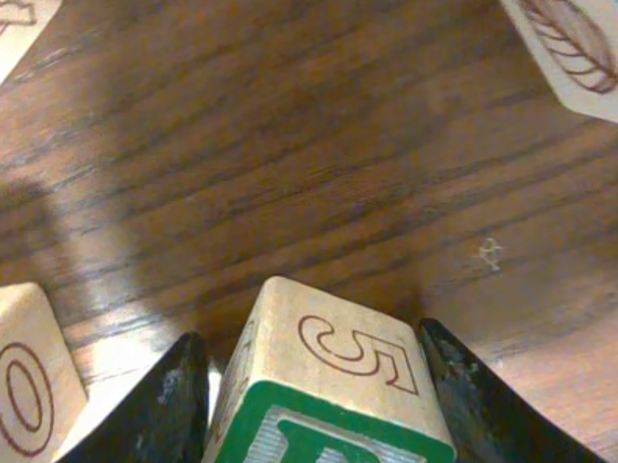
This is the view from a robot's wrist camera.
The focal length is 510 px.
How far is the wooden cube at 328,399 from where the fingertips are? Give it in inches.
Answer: 1.2
